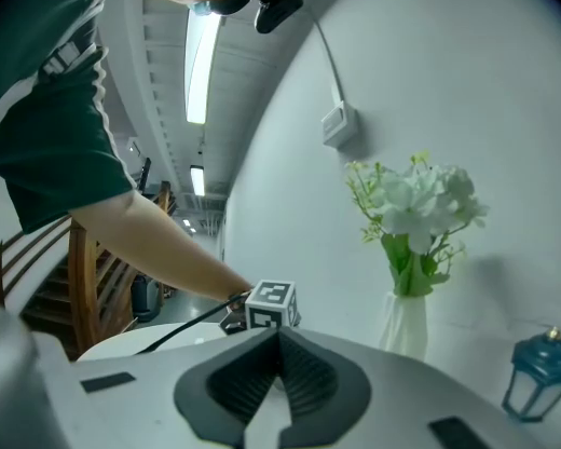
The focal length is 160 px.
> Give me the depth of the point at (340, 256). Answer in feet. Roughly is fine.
1 ft
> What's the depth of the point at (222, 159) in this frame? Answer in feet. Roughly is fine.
8 ft
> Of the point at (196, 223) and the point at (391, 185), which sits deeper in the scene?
The point at (196, 223)
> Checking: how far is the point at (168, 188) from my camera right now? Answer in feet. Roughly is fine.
10 ft
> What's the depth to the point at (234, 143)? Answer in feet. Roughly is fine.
7 ft
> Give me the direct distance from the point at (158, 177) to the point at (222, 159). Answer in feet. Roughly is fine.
4 ft
